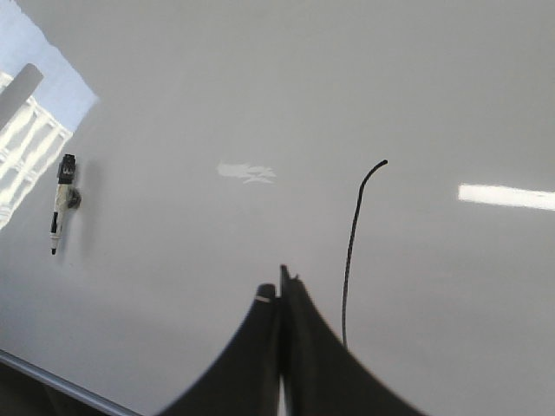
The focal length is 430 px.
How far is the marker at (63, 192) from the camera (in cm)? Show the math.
Real span ≈ 13.7 cm
Endpoints: (56, 252), (68, 155)
Span in pixels = √((68 − 56)² + (252 − 155)²) = 98 px
Distance from the camera = focal length × real span ÷ span in pixels = 430 × 13.7 ÷ 98 = 60.1 cm
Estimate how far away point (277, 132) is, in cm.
47.7
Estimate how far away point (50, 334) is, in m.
0.616
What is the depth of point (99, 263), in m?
0.583
